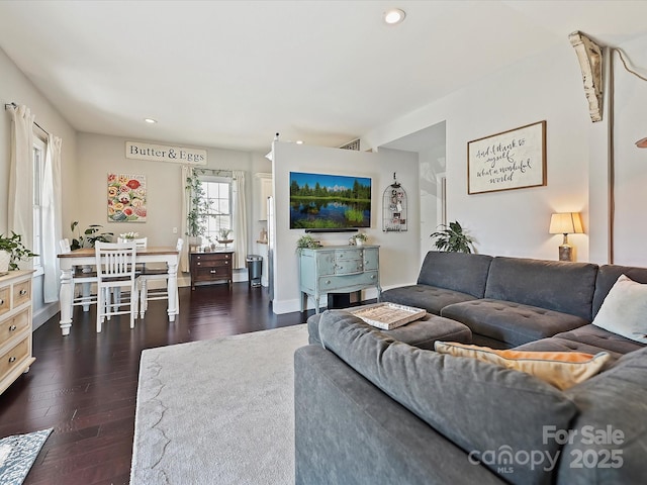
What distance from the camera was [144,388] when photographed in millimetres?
2303

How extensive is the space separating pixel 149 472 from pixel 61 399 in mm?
1176

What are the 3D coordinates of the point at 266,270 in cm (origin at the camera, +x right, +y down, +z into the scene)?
(-109, 53, 604)

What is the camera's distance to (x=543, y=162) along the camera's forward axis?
306cm

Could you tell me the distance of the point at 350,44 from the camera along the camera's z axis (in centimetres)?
284

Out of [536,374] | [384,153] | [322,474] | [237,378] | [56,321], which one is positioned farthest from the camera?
[384,153]

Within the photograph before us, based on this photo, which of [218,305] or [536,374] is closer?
[536,374]

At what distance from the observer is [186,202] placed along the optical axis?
20.2 ft

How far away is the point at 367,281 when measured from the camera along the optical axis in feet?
15.3

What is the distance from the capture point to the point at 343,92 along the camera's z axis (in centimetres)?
382

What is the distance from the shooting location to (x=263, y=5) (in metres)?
2.33

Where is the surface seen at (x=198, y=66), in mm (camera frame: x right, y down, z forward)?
(-1249, -1765, 3170)

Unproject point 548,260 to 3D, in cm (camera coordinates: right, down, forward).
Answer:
(214, 17, 301)

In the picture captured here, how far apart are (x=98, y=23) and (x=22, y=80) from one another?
5.44 ft

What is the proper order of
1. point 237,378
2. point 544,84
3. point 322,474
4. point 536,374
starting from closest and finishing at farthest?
point 536,374 → point 322,474 → point 237,378 → point 544,84

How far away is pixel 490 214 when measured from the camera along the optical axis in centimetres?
358

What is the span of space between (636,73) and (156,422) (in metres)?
4.21

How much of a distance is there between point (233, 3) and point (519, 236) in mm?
3347

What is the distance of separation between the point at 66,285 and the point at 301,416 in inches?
143

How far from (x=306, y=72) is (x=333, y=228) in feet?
7.42

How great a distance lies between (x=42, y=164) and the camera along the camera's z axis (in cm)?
411

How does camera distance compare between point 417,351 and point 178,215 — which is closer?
point 417,351
